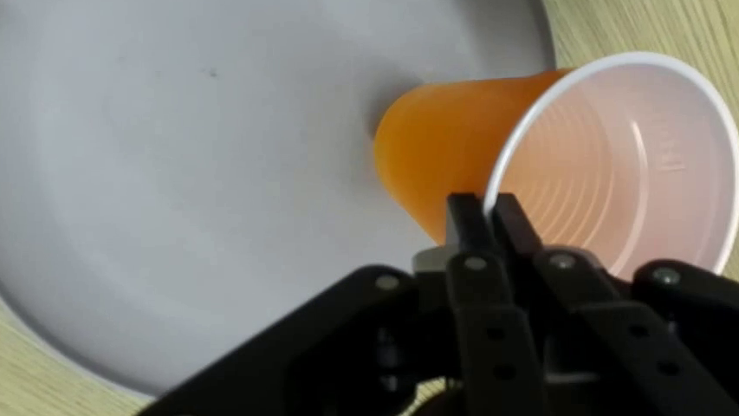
Estimate the camera's range to pixel [167, 289]. (Unit: cm) -> 29.1
Looking at this photo, would you say pixel [456, 142] is nearer to the camera than pixel [398, 55]? Yes or no? -> yes
Is the camera closer to pixel [207, 169] than to pixel [463, 329]? Yes or no? -> no
From this vantage point, how far off is pixel [230, 331] in cm? -> 30.8
Work out how far pixel [322, 84] is from the camera's viewpoint. (Unit: cm) -> 27.8
Distance from pixel [398, 55] to pixel [322, 84] in cm? -> 3.7
